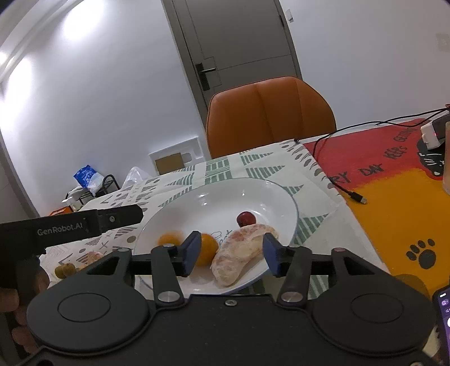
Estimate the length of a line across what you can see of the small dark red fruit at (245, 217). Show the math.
Actual size: about 2.3 cm
Edge pixels: (236, 220), (254, 216)
Size in pixels = sqrt((254 - 236)^2 + (220 - 216)^2) = 18 px
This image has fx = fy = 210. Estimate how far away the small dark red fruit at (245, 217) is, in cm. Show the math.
Depth = focal length * actual size / size in pixels = 210 * 2.3 / 18 = 26.8 cm
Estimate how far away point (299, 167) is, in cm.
36.4
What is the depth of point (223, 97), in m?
0.724
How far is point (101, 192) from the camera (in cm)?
175.3
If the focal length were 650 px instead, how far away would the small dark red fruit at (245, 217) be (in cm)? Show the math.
Depth = focal length * actual size / size in pixels = 650 * 2.3 / 18 = 83.1 cm
